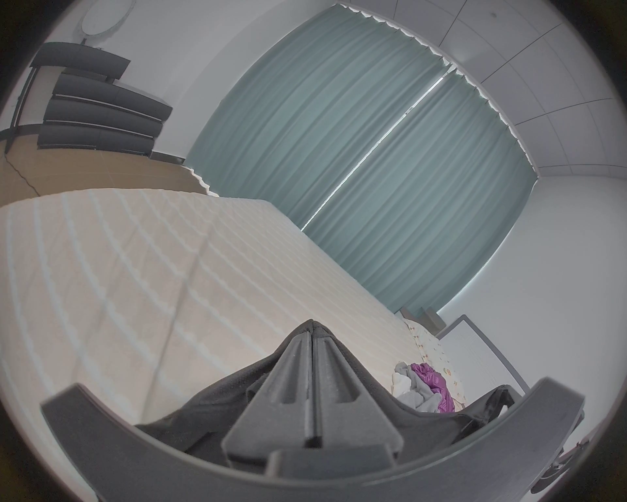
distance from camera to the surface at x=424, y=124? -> 1.137 m
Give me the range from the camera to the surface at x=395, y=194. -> 1.349 m
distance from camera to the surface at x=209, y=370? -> 0.202 m
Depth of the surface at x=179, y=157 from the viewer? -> 1.455 m
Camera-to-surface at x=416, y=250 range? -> 1.442 m
